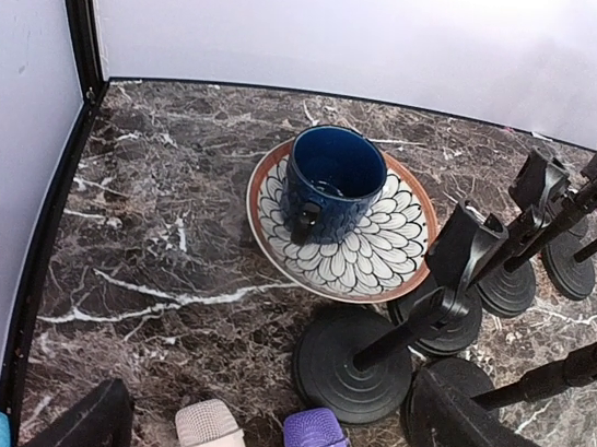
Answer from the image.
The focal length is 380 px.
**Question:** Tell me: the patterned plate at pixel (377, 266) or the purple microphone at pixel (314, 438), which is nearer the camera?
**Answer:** The purple microphone is closer to the camera.

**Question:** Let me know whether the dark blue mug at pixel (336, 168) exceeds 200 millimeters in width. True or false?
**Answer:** False

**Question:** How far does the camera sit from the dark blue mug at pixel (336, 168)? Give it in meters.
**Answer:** Approximately 0.376 meters.

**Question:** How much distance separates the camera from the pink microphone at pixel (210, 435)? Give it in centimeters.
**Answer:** Around 22.1 centimeters.

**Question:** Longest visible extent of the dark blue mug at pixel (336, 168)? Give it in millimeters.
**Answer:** Around 112 millimeters, longest side.

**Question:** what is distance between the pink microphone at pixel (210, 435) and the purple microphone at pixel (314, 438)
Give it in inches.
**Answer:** 2.9 inches

